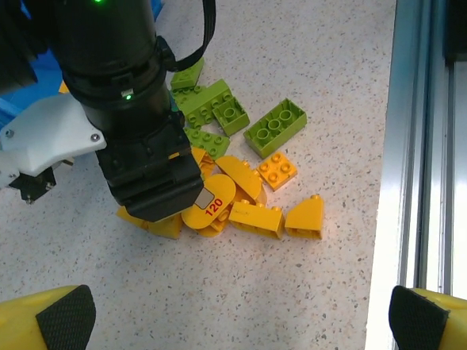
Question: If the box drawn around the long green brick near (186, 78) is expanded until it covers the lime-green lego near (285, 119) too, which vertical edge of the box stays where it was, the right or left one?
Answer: left

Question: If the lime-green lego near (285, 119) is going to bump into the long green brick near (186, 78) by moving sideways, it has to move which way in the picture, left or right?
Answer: left

